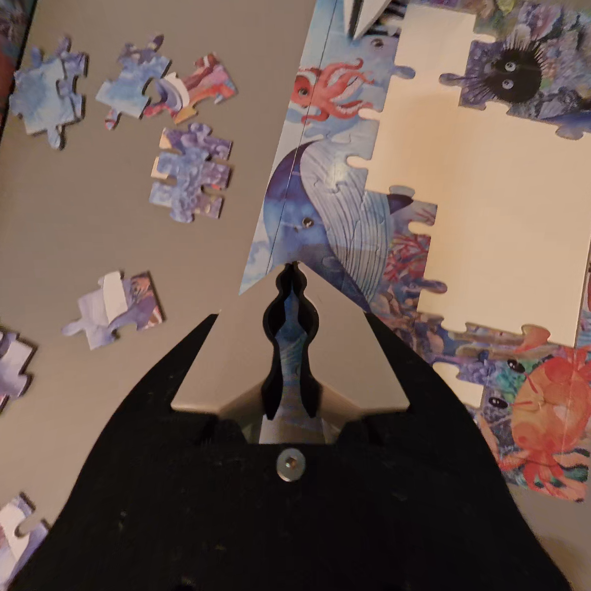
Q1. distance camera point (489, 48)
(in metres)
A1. 0.163 m

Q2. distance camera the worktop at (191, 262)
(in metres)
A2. 0.157 m

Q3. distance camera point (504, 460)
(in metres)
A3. 0.141 m

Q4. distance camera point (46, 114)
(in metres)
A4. 0.164 m

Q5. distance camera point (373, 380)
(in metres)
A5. 0.072 m

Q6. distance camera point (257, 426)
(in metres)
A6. 0.145 m

